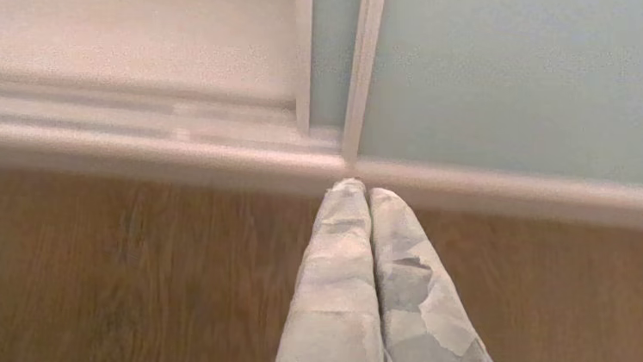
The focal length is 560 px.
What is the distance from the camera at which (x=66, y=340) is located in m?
0.678

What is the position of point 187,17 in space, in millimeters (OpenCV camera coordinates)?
(-198, -238, 836)

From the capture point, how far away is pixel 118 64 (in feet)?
2.596

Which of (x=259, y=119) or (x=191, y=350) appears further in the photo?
(x=259, y=119)

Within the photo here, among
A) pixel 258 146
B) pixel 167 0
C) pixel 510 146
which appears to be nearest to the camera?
pixel 510 146

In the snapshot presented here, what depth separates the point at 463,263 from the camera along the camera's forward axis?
0.761 metres

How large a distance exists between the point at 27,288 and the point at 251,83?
40.7cm

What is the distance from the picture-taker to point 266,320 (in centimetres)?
70.7

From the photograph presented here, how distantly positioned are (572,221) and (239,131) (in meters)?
0.492

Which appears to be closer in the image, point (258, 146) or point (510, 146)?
point (510, 146)

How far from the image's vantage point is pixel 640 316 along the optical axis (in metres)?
0.745

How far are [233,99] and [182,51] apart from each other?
4.29 inches

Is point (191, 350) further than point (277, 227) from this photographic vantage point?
No

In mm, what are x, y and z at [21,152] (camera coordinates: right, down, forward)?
(-418, -40, 767)

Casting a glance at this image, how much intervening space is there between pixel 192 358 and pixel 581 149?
1.765ft

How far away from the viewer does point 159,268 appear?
2.397 feet

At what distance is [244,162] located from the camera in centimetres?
75.0

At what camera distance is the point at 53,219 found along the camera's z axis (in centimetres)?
75.6

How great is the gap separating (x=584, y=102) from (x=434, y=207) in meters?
0.261

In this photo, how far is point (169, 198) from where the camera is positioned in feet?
2.562

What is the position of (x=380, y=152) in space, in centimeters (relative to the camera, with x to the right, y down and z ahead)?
(7.5, -3.5, 70.7)

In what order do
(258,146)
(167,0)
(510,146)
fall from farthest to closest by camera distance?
(167,0), (258,146), (510,146)

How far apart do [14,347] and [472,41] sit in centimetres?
64.1
